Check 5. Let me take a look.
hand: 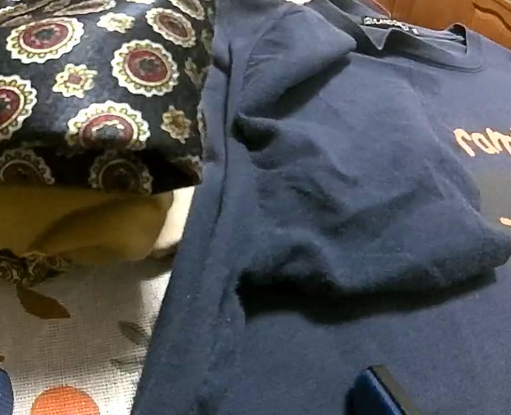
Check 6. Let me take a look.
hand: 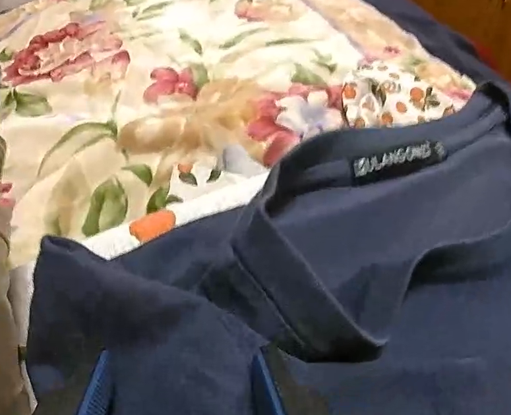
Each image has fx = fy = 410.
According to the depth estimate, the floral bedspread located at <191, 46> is 72.2cm from the camera.
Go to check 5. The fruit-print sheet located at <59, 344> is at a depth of 10.7cm.
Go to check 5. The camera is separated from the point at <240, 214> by 12.7cm.
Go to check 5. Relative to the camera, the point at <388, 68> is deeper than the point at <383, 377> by 14.7cm.
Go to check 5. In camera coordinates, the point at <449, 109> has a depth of 23.8cm.
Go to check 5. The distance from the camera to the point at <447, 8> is 152.0cm.
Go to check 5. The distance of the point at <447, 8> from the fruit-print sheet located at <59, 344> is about 194.2cm.
